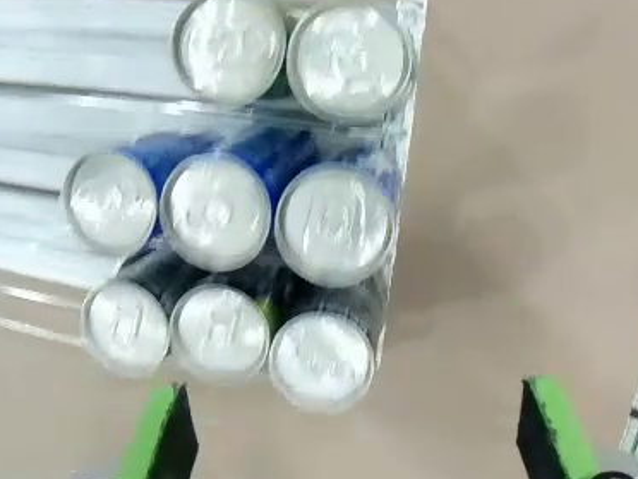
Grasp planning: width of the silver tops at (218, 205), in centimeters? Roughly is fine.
5 centimeters.
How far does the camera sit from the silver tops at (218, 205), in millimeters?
268 millimeters.
